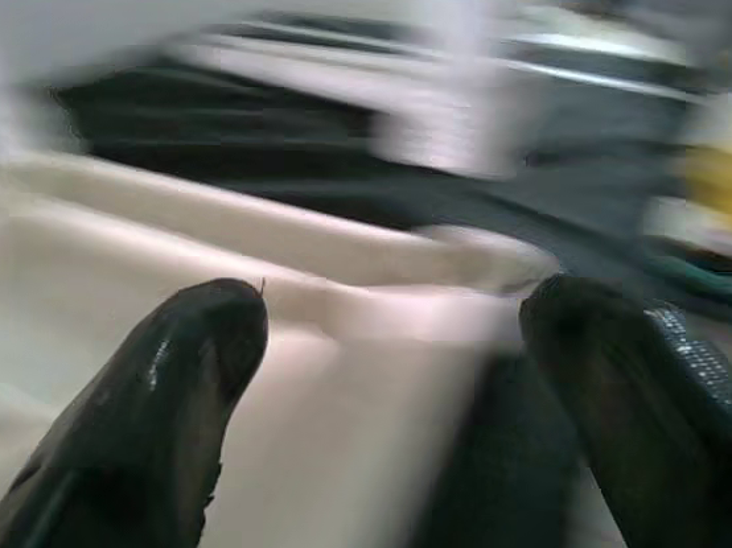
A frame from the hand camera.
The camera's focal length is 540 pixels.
What is the distance between the camera and the spot at (235,402)?
Answer:
approx. 9.1cm
Let me check the distance from the spot at (552,343) to the spot at (153,386).
Answer:
approx. 6.1cm
Distance of the spot at (222,316) from the lens?
Answer:
approx. 8.1cm
Find the distance between the spot at (559,370) and the camera.
Answer:
approx. 8.9cm
What distance is the spot at (256,363) from the camera at?
Answer:
approx. 9.8cm
Which is closer: the spot at (175,338), the spot at (552,343)?
Answer:
the spot at (175,338)
